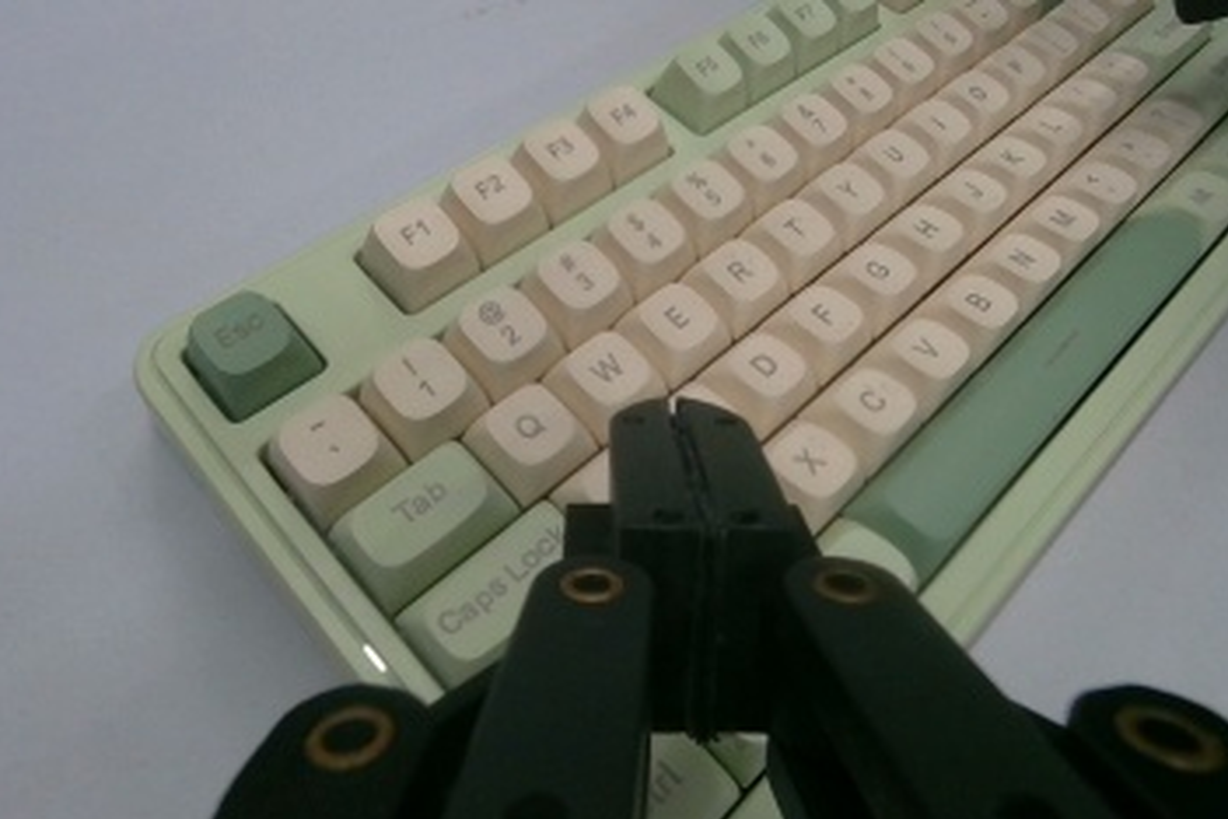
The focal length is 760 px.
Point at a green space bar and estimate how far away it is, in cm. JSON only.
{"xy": [932, 491], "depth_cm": 13.6}
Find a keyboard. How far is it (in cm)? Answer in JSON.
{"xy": [904, 225], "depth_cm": 16.9}
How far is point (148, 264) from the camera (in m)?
0.19
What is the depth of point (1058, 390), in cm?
14.9
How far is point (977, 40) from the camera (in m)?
0.20
